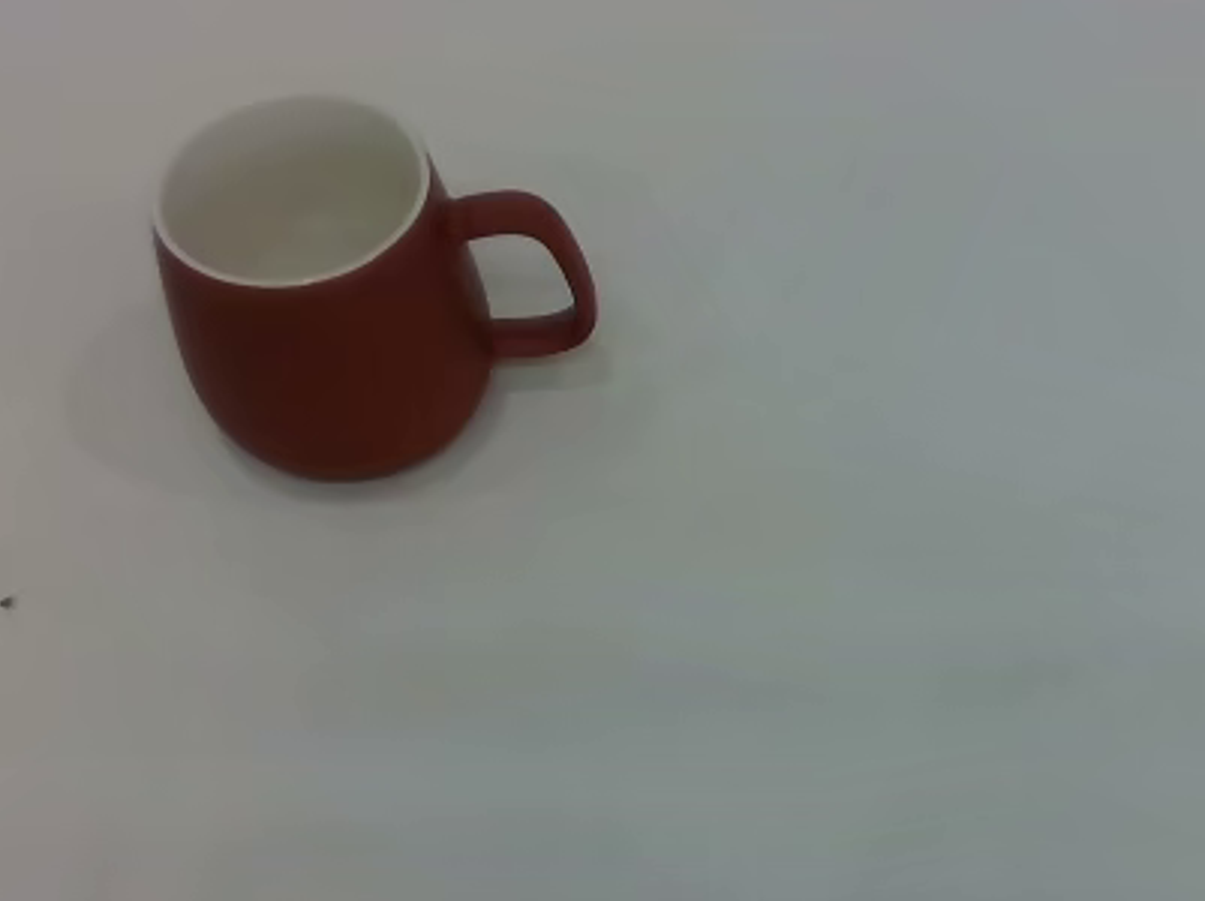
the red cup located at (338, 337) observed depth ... 497 mm.
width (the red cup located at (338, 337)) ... 90 mm.
